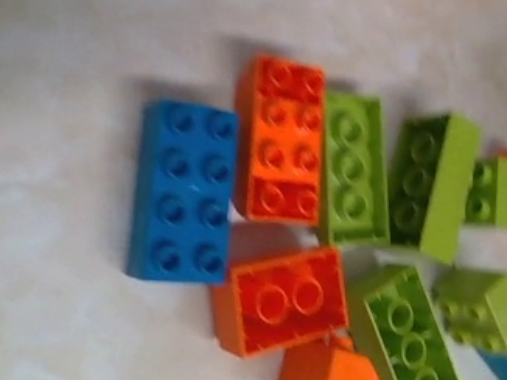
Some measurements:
Is the width of the blue lego at (179, 242) greater than 1.9 centimetres?
(1) No
(2) Yes
Answer: 2
With an aperture of 6.9 centimetres, is the gripper too narrow for the orange brick at (279, 94)?
(1) Yes
(2) No
Answer: 2
Imagine someone sliding the orange brick at (279, 94) over to the blue lego at (179, 242). Right or left, in the image?
(1) right
(2) left
Answer: 2
With the small lime green plastic brick at (394, 323) as the goal, is the required motion of the orange brick at (279, 94) to the left or to the right in the image?
(1) right
(2) left
Answer: 1
To get to the orange brick at (279, 94), does the small lime green plastic brick at (394, 323) need to travel up or down in the frame?
(1) up
(2) down
Answer: 1
Judging by the image, which way, down or up, should the orange brick at (279, 94) go to reach the blue lego at (179, 242)?
(1) down
(2) up
Answer: 1
